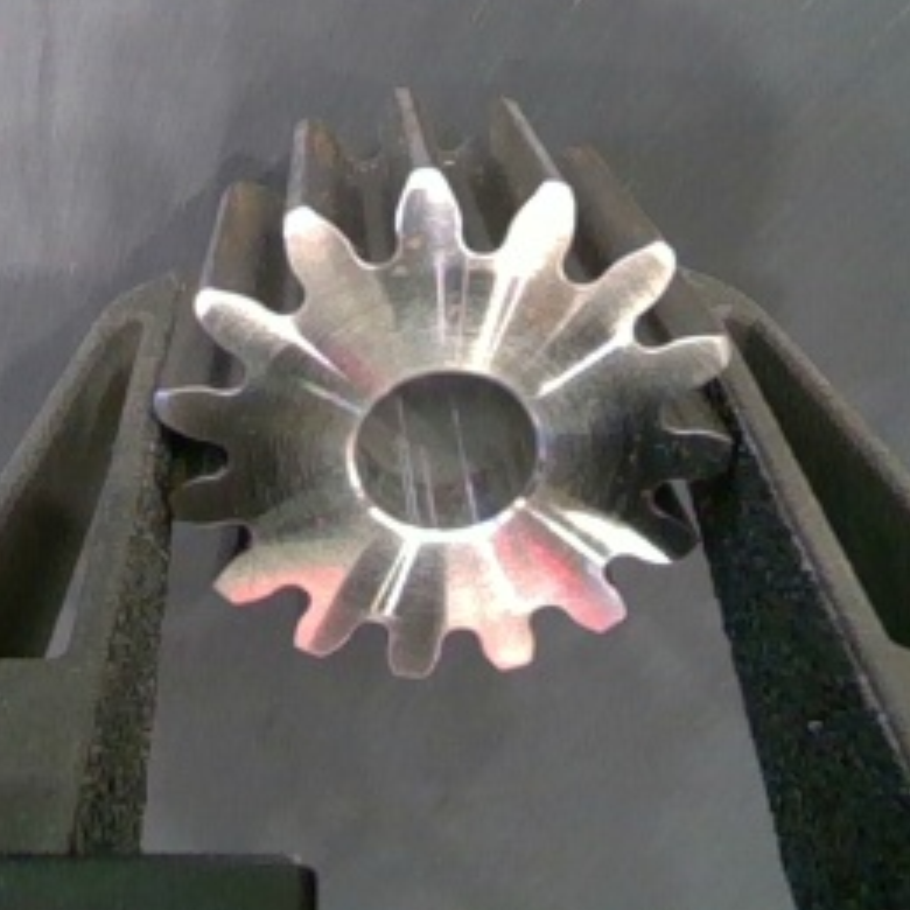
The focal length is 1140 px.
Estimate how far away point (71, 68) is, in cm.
13.5
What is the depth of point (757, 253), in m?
0.14
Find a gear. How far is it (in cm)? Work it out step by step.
Position in the image: (446, 435)
Edge pixels: (297, 645), (575, 213)
Span in pixels = √((575 − 297)² + (645 − 213)²) = 514 px
Physical span ≈ 4.7 cm
Depth = focal length × physical span ÷ span in pixels = 1140 × 4.7 ÷ 514 = 10.4 cm
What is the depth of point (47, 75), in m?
0.14
